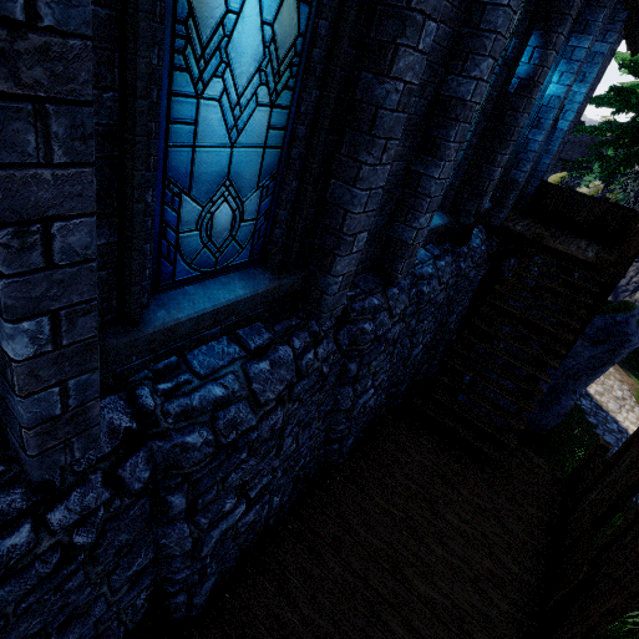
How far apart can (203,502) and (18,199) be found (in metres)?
3.20

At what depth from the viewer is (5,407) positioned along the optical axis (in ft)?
7.48

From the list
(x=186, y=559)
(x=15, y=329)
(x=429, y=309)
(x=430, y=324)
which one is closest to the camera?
(x=15, y=329)

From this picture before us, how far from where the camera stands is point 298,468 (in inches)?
223

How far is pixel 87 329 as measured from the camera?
6.97 feet

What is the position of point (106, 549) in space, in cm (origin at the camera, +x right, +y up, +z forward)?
(-167, -179, 316)

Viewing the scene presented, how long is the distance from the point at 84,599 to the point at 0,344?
2.41 m

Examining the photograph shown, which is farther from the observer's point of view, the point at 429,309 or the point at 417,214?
the point at 429,309

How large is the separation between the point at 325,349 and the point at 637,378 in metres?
24.5

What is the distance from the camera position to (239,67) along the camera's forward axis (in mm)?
2582

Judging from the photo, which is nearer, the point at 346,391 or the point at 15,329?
the point at 15,329

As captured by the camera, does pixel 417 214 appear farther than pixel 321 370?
Yes

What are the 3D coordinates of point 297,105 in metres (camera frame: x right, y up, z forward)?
(-0.19, 1.80, 3.20)

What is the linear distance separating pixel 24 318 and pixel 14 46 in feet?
3.74

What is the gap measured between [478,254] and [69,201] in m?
9.25

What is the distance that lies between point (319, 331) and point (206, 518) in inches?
91.4

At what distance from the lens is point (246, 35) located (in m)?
2.49

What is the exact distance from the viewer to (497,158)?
24.5ft

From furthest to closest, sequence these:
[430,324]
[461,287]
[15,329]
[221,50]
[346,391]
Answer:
[461,287] > [430,324] > [346,391] > [221,50] > [15,329]

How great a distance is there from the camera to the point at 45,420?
2217 mm

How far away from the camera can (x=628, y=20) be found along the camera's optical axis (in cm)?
1017

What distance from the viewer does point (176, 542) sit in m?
3.86

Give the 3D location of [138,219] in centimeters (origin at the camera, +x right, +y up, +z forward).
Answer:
(-113, 62, 237)
